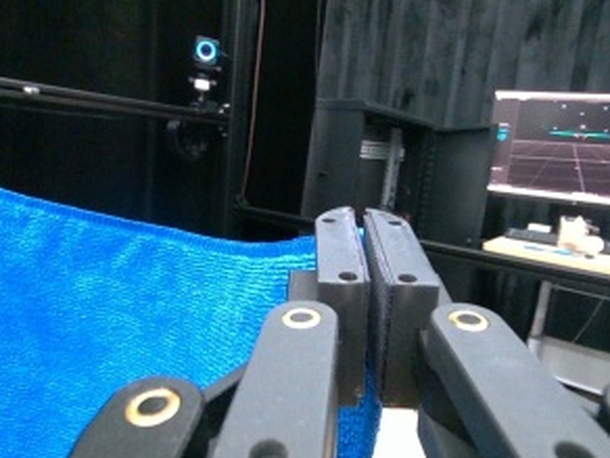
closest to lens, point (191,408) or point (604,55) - point (191,408)
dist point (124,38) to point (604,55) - 6ft
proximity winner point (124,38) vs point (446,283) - point (124,38)
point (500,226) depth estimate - 6ft
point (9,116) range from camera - 4ft
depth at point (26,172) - 4ft
